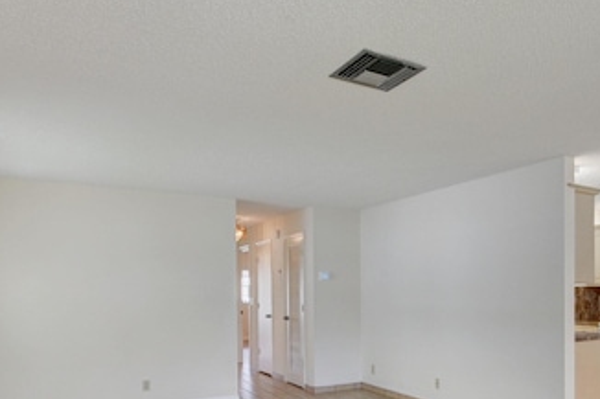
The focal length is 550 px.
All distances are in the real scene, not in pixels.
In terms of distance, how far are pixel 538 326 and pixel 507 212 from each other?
1.12 metres

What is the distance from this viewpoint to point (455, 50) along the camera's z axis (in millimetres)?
2486

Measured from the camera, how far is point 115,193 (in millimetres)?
6392

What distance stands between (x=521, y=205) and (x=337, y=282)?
3.09 meters

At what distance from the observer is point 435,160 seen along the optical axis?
15.2 feet

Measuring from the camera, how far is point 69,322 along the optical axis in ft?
19.8

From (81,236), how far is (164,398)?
194 centimetres

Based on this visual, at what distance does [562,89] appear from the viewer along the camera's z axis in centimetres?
286

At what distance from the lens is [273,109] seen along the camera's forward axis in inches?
136

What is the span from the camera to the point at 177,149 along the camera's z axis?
14.9ft

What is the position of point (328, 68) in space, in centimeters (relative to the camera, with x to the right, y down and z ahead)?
(16, -63, 279)

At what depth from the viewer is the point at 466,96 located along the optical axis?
3069 mm

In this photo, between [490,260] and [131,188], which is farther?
[131,188]

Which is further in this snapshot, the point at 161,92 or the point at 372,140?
the point at 372,140

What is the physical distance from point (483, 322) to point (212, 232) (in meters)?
3.29

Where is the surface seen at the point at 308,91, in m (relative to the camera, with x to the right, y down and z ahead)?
(0.07, -0.58, 3.12)

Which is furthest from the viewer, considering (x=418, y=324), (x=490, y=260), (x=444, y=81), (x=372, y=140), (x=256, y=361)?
(x=256, y=361)

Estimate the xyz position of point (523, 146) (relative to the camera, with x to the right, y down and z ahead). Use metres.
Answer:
(1.72, -0.42, 4.08)

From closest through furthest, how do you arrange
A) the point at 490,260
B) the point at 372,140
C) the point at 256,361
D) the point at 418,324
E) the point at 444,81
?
the point at 444,81, the point at 372,140, the point at 490,260, the point at 418,324, the point at 256,361

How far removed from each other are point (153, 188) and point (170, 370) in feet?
6.59

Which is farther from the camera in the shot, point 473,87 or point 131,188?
point 131,188

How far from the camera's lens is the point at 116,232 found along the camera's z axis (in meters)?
6.33

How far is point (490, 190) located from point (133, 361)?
4182 mm
